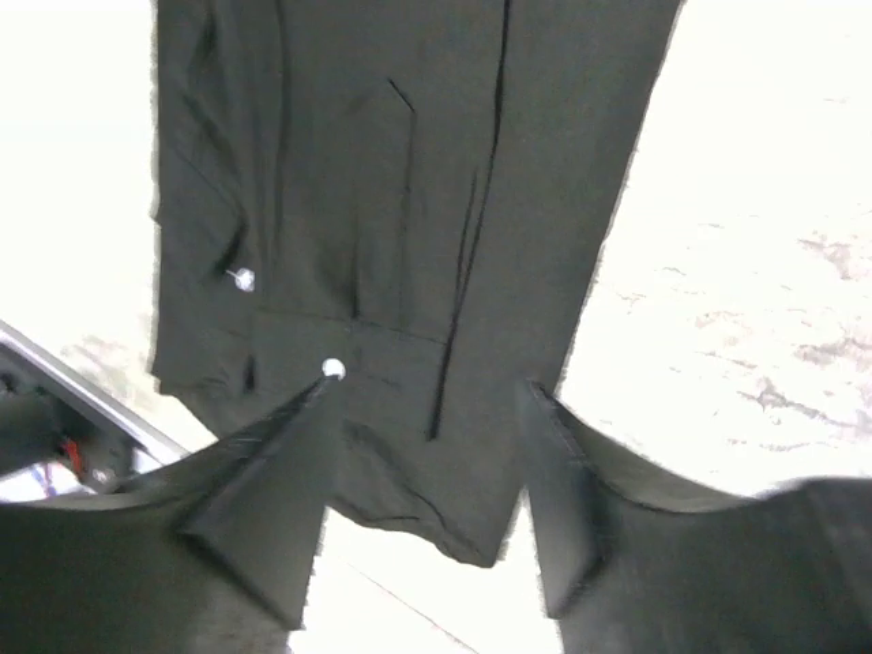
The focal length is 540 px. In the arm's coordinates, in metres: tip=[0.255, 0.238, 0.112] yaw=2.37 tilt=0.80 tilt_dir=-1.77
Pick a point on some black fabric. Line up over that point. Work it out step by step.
Black fabric: pixel (410, 164)
Where the gripper would land: (546, 321)
Offset right in the image ≈ -0.066 m
Offset up in the image ≈ 0.067 m
Image right, in the arm's axes = (cos(yaw), sin(yaw)) = (cos(2.37), sin(2.37)) = (-0.717, 0.697)
Image up, in the arm's axes = (-sin(yaw), cos(yaw)) = (-0.697, -0.717)
Move = offset right * image right + offset up * image up = -0.066 * (-0.717, 0.697) + 0.067 * (-0.697, -0.717) = (0.001, -0.094) m
New position = tip + move = (0.255, 0.238) + (0.001, -0.094) = (0.256, 0.144) m
Distance to move = sqrt(0.001^2 + (-0.094)^2) = 0.094 m
Lined up already (within 0.02 m)? 0.094 >= 0.02, so no
